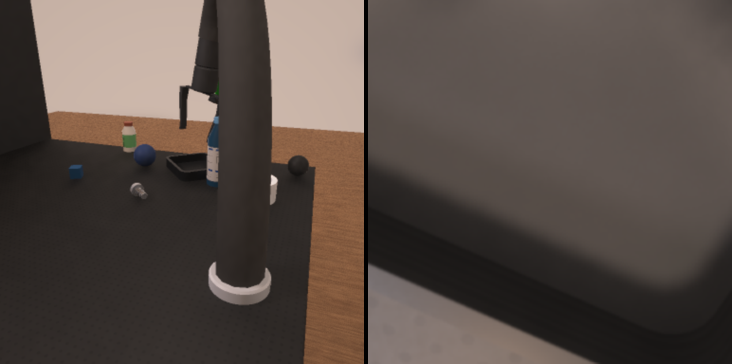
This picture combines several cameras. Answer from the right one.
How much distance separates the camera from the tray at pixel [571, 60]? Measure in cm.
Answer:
18.8 cm
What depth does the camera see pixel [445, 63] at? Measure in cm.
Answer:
19.0 cm
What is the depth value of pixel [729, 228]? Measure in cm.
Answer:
20.8 cm
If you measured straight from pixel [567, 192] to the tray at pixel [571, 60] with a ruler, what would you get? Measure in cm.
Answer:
3.8 cm
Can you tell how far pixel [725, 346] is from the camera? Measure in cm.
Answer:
20.7 cm
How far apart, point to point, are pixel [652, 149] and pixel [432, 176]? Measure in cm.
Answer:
6.0 cm
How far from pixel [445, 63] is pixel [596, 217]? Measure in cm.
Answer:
5.9 cm
